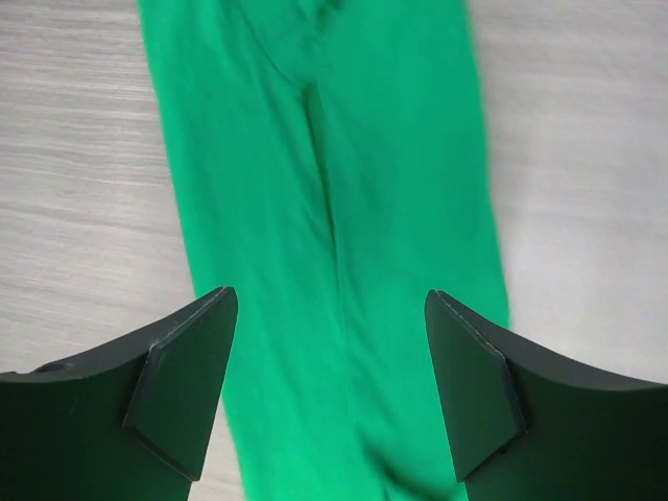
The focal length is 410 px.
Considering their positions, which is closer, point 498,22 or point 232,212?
point 498,22

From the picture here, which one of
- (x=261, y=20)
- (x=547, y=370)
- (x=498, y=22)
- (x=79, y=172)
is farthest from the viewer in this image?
(x=79, y=172)

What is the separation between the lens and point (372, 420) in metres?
0.288

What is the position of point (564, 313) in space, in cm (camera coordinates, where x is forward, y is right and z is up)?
(25.7, 14.5, -4.0)

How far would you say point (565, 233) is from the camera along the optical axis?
25.1 cm

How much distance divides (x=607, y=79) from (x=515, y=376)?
9.23 inches

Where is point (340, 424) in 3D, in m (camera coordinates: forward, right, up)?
(0.294, 0.004, -0.126)

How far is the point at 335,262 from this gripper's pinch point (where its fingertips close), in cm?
12.9

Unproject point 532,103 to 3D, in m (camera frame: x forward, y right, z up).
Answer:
(0.244, 0.119, 0.088)

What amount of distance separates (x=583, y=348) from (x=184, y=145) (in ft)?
0.985

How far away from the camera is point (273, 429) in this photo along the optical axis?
1.008 feet

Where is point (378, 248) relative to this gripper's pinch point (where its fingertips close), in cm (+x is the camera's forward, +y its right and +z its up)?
(12.1, 3.1, 1.9)

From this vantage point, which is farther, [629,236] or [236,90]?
[236,90]

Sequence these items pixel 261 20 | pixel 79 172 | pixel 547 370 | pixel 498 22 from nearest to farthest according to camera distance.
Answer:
1. pixel 547 370
2. pixel 498 22
3. pixel 261 20
4. pixel 79 172

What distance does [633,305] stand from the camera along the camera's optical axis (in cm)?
24.9

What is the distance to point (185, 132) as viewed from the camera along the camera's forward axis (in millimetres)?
287

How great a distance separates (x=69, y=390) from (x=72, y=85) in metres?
0.324

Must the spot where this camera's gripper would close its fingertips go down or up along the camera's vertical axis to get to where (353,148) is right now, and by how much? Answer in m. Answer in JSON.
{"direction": "up", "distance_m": 0.084}

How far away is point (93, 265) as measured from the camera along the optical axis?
32.1cm

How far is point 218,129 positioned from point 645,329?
0.304 m

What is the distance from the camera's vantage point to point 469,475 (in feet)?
0.336

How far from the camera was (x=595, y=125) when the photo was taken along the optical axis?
0.784 feet

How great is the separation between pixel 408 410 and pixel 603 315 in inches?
5.49

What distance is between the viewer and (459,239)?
0.260m

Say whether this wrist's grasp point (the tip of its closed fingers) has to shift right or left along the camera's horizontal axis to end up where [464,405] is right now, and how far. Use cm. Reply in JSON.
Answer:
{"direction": "right", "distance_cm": 3.6}

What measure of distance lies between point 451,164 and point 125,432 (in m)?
0.230

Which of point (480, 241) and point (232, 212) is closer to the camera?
point (480, 241)
